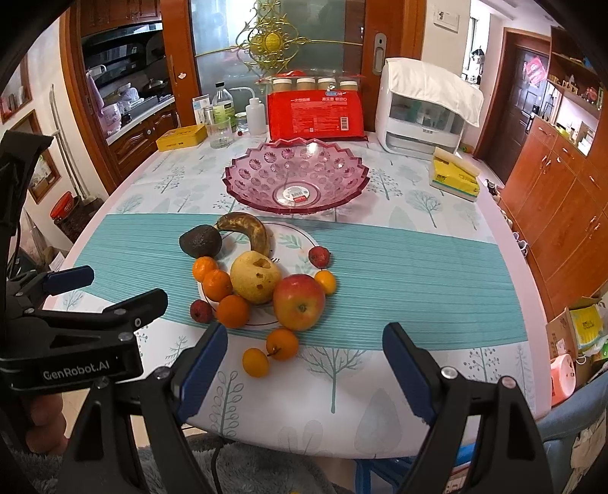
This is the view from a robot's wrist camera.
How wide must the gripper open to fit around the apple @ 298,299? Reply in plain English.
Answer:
It measures about 6.0 cm.
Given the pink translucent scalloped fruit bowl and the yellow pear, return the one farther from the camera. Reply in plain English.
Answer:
The pink translucent scalloped fruit bowl is the more distant one.
